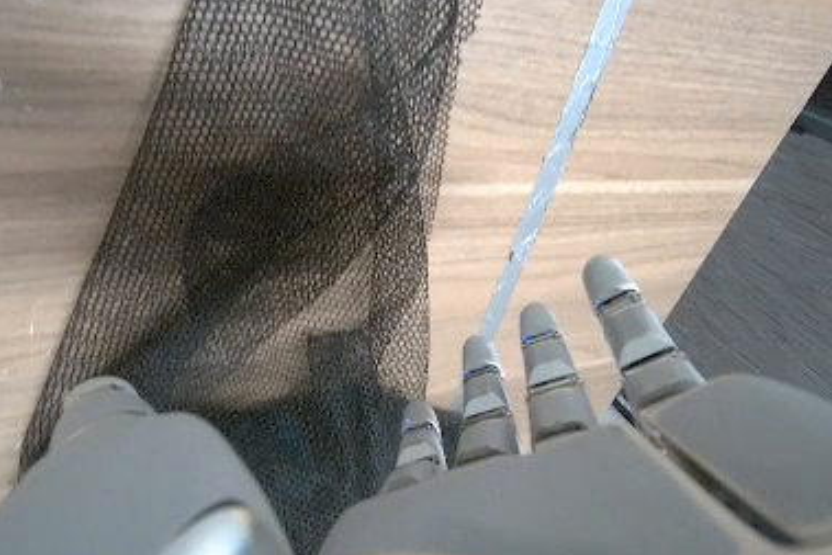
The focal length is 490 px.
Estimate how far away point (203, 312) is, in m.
0.267
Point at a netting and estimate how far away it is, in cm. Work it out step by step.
Location: (251, 310)
Endpoints: (139, 156), (426, 260)
Span in pixels = sqrt((426 - 139)**2 + (260 - 156)**2) = 305 px
Actual span ~ 16.5 cm
Depth = focal length * actual span / span in pixels = 490 * 16.5 / 305 = 26.5 cm
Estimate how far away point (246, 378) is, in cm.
30.5
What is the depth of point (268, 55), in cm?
20.7
